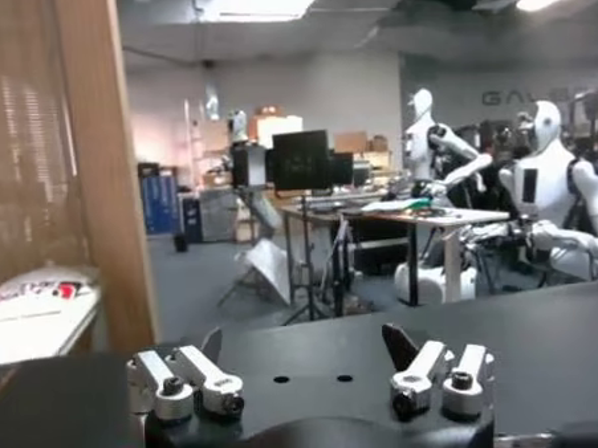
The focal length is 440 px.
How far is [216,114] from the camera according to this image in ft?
21.399

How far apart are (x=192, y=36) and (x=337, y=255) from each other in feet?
16.473

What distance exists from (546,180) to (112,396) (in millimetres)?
2055

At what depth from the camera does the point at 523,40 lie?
672.0cm

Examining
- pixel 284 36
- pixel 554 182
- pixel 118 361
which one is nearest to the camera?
pixel 118 361

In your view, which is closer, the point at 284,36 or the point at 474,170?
the point at 474,170

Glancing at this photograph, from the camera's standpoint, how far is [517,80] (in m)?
6.796

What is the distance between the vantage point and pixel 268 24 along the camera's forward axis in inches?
250.50

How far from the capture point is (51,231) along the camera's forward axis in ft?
4.347

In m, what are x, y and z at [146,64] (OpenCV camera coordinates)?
(-2.215, -2.312, 6.280)

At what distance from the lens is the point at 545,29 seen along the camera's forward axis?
6.615 metres

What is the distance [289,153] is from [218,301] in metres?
1.685

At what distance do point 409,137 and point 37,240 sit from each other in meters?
2.475

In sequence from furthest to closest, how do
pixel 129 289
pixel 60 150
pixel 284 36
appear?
pixel 284 36
pixel 60 150
pixel 129 289

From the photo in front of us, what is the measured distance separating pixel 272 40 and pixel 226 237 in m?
2.981

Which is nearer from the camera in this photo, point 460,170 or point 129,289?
point 129,289

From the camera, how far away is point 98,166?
1.206 metres

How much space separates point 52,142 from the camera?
51.83 inches

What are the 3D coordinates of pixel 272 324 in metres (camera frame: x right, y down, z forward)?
(-0.187, 0.699, 3.031)

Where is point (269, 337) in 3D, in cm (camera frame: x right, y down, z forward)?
(-4.6, 17.9, 68.3)

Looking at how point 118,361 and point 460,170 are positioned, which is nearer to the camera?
point 118,361

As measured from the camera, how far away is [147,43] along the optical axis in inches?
239.74

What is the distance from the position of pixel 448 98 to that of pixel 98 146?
6.617 m
